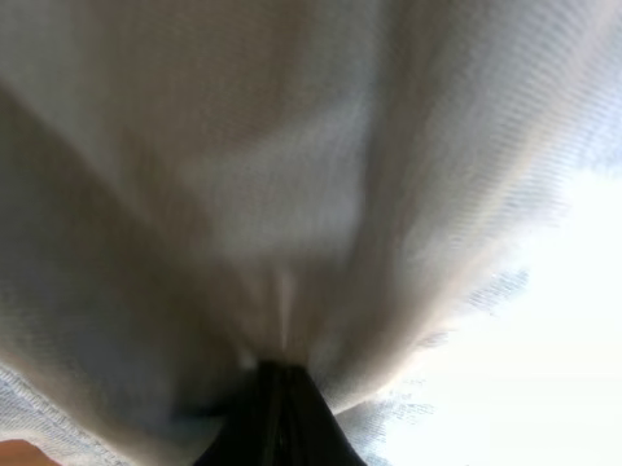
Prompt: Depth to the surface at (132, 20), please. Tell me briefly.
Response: I'd estimate 6.2 centimetres.

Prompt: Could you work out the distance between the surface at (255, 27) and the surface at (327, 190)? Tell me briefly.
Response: Approximately 3.2 centimetres.

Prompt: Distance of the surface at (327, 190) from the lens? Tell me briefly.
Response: Maybe 8.4 centimetres.

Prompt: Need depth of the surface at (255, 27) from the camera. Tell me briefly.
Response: 6.6 centimetres, roughly.

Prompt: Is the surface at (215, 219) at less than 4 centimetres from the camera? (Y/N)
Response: N

